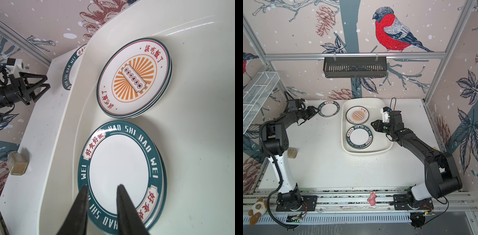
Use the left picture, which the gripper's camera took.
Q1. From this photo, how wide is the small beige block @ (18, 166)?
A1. 8.3 centimeters.

